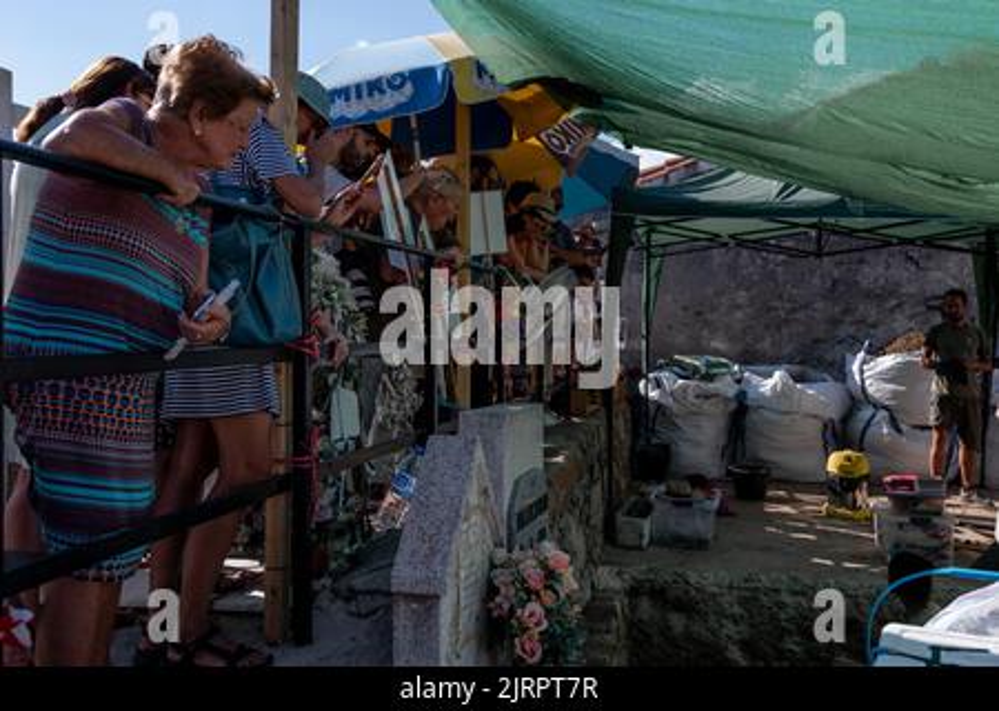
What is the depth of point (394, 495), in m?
3.625
